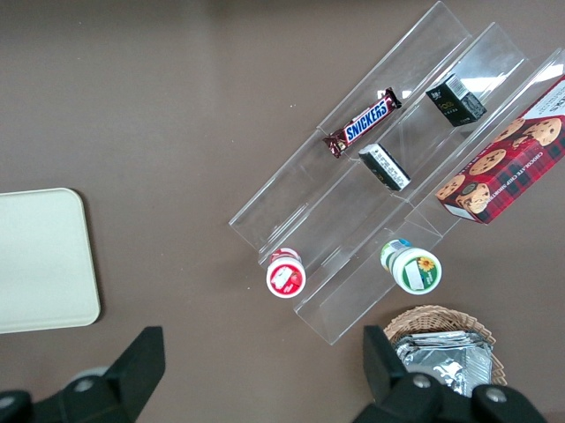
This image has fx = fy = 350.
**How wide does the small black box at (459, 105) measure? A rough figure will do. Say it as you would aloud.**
Five centimetres.

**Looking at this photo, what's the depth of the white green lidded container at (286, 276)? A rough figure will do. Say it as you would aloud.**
Forty-three centimetres.

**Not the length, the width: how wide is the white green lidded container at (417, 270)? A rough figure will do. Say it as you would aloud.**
Five centimetres.

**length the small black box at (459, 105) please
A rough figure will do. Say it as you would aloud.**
Seven centimetres.

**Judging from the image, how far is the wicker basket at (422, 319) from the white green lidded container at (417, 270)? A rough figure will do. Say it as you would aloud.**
Twenty-nine centimetres.

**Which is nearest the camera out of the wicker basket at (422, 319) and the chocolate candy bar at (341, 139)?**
The chocolate candy bar.

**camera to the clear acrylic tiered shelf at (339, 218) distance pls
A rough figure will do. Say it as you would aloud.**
Sixty-two centimetres.

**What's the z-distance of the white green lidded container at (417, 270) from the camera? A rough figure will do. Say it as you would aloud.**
Thirty-eight centimetres.

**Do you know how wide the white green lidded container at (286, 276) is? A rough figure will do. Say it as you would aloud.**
Five centimetres.

